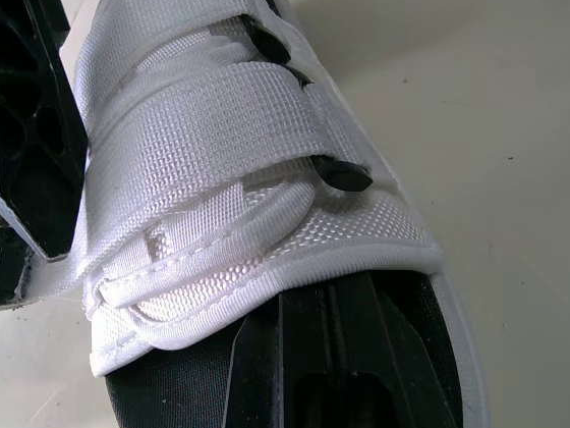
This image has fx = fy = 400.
### camera to the spot at pixel (92, 255) distance pls
The distance from the camera to the spot at pixel (92, 255) is 8.5 cm.

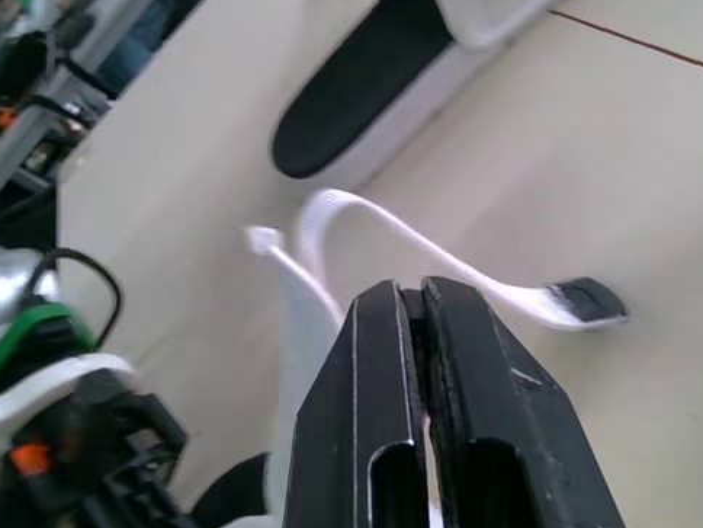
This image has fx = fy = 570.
### camera to the spot at pixel (410, 412) distance pls
The distance from the camera to the spot at pixel (410, 412) is 6.3 cm.

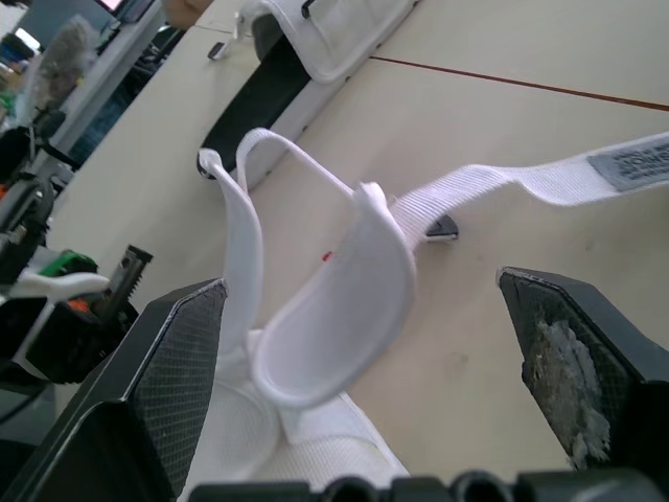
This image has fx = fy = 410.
### camera to the spot at pixel (221, 63) distance pls
The distance from the camera to the spot at pixel (221, 63) is 55.4 cm.

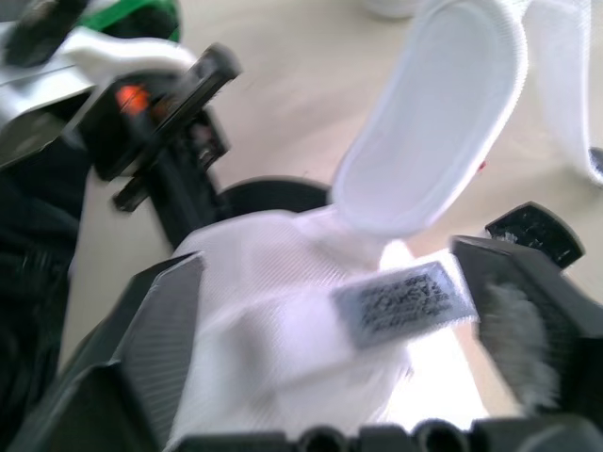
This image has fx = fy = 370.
### camera to the spot at pixel (543, 264) distance pls
The distance from the camera to the spot at pixel (543, 264) is 7.2 cm.

